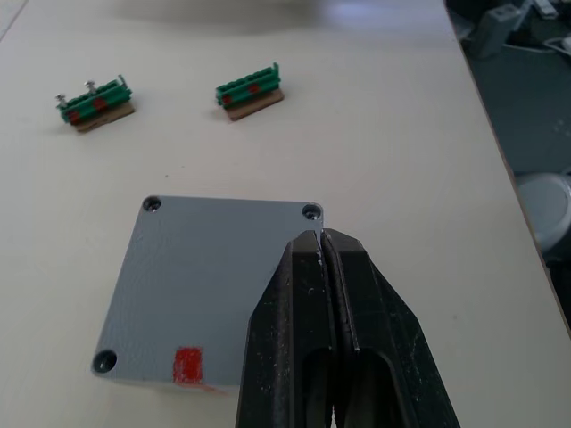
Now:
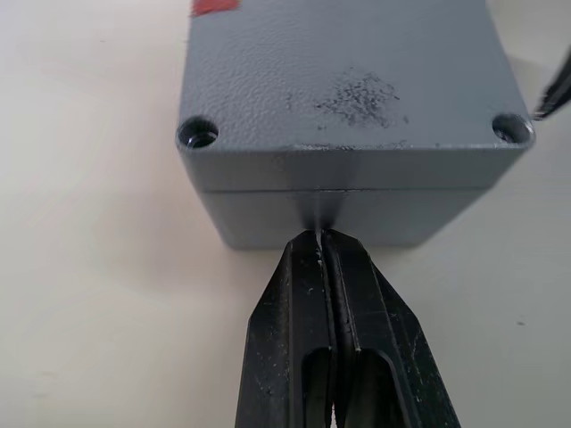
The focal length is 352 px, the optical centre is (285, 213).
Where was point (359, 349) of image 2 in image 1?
on the gripper
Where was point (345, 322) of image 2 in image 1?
on the gripper
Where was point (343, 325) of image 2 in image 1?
on the gripper
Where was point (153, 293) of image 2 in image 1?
out of view
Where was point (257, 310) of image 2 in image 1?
on the gripper
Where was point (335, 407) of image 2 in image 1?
on the gripper
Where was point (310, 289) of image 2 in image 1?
on the gripper
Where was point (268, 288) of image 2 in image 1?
on the gripper
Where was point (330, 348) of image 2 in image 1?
on the gripper
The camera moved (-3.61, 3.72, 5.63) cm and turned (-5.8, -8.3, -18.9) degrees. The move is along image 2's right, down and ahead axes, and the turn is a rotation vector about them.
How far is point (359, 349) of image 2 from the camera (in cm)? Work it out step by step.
Match in image 1: it moves with the camera, so can't triangulate
Estimated depth ≈ 5.7 cm
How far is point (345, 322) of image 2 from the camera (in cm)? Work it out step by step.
Match in image 1: it moves with the camera, so can't triangulate
Estimated depth ≈ 6.2 cm
